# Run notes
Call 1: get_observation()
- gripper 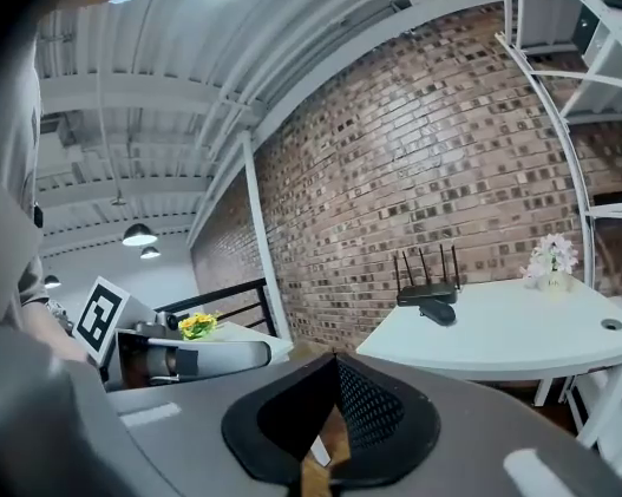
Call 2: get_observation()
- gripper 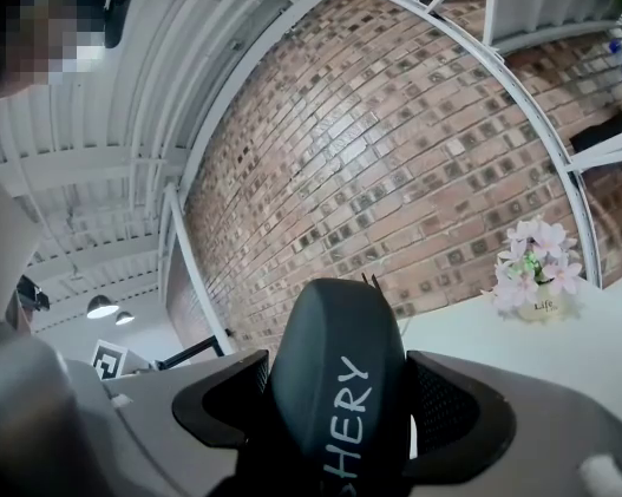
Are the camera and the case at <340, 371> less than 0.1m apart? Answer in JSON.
{"value": true}

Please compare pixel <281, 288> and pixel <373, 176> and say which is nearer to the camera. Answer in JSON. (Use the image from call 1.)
{"value": "pixel <373, 176>"}

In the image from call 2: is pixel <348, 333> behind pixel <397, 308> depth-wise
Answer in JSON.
{"value": false}

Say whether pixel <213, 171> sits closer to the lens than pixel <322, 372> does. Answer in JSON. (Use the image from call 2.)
{"value": false}

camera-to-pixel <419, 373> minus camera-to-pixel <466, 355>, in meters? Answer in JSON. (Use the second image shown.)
{"value_m": -0.18}

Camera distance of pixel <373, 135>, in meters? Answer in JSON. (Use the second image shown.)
{"value_m": 0.54}

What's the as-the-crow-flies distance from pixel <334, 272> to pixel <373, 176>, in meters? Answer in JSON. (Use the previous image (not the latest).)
{"value_m": 0.69}

